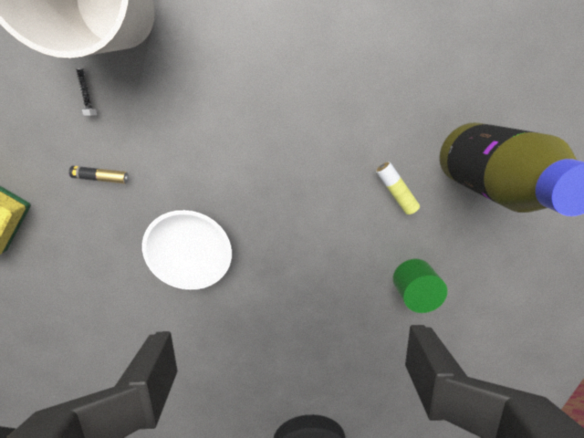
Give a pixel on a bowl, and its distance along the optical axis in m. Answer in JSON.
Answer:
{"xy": [186, 249], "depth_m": 0.314}

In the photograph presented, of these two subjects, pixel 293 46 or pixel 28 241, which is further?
pixel 28 241

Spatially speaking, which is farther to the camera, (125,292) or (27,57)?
(125,292)

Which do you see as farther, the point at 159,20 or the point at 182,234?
the point at 182,234

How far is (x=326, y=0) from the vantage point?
250 millimetres

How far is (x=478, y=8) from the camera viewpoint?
0.26 meters

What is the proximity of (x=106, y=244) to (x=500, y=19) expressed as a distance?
1.247ft

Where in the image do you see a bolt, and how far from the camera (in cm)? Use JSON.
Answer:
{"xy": [85, 94], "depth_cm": 26.1}

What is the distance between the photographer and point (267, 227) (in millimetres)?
313

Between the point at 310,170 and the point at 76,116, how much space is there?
0.644 ft

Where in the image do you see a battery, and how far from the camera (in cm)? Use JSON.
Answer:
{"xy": [397, 188], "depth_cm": 28.9}

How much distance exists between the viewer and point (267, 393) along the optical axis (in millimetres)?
387

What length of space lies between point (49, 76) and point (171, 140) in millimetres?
100

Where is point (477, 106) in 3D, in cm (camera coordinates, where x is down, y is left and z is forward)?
(-9.4, -15.5, 28.1)

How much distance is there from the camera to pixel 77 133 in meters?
0.28

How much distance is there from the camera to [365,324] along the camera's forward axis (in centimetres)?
35.7

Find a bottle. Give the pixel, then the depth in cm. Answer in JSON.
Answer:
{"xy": [516, 168], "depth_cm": 20.8}

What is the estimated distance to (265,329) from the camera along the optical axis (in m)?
0.35

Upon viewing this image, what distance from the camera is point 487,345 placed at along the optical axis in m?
0.37

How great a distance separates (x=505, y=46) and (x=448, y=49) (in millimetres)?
45

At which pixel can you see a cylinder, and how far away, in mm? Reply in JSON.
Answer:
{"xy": [420, 286], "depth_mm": 304}

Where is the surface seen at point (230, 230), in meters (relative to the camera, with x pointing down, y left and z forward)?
(0.011, 0.057, 0.313)
